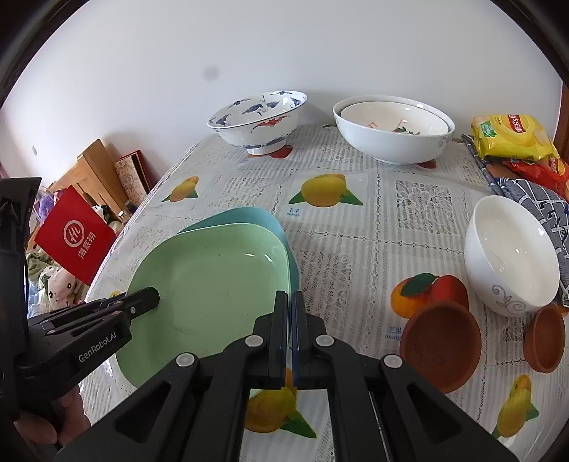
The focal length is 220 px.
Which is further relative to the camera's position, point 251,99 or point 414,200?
point 251,99

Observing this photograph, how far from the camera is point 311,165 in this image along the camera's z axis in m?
0.32

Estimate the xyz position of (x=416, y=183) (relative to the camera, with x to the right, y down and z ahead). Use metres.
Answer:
(0.164, -0.075, 0.241)

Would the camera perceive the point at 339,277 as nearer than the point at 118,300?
No

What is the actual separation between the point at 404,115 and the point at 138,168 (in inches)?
30.80

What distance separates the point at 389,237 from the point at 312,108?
1.116 feet

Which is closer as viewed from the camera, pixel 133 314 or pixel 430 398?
pixel 430 398

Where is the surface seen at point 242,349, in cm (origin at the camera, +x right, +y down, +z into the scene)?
(-1.7, 3.9, 7.1)

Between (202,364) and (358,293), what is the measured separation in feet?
0.49

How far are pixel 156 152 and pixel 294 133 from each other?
1.578ft

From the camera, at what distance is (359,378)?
56 mm

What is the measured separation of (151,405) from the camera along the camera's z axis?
0.143ft

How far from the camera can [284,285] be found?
0.16 m

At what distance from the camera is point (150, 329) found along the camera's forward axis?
0.15 meters

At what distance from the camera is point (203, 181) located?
346 mm

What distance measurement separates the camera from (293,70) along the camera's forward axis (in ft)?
1.12

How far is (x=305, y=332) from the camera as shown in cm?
8.4
